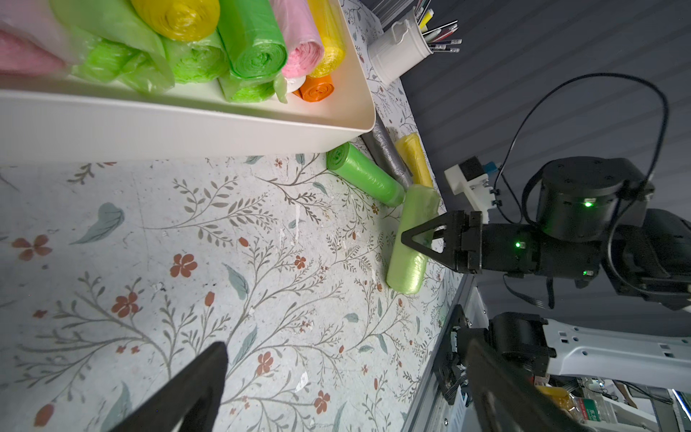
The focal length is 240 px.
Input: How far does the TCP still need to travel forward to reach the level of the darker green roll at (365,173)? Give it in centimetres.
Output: 26
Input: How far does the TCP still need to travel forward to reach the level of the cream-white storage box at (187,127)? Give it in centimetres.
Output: 8
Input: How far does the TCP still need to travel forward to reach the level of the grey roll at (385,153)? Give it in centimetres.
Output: 35
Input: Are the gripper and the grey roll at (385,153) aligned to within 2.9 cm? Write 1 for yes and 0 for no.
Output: 0
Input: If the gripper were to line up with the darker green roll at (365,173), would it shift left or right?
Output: right
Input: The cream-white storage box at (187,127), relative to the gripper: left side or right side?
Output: left
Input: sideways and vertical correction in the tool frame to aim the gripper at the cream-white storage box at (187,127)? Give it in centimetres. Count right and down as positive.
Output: (-9, -7)
